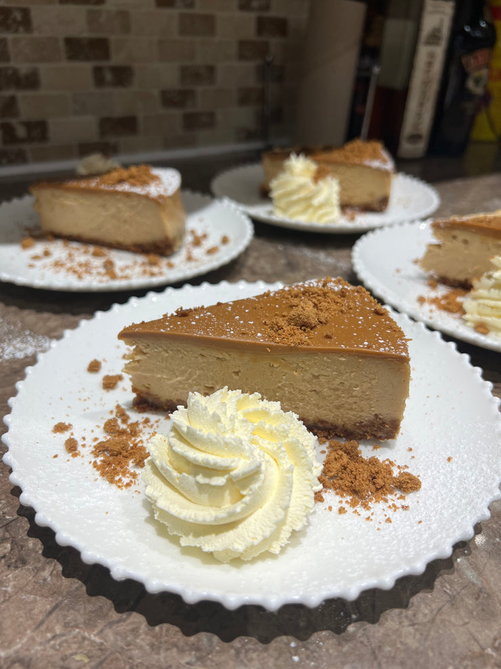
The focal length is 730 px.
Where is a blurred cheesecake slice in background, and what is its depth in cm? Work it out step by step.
Pixel: (115, 209)
Endpoints: (34, 205), (184, 212)
Size in the image = √((184 − 34)² + (212 − 205)²) = 150 px
Real size ≈ 9.2 cm
Depth = focal length × real size ÷ size in the image = 730 × 9.2 ÷ 150 = 44.8 cm
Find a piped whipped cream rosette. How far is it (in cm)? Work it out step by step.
Pixel: (233, 474)
Endpoints: (145, 466), (319, 485)
Size in the image = √((319 − 145)² + (485 − 466)²) = 175 px
Real size ≈ 6.6 cm
Depth = focal length × real size ÷ size in the image = 730 × 6.6 ÷ 175 = 27.5 cm
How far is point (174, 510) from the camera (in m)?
0.268
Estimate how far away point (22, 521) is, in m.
0.279
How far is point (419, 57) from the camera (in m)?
0.569
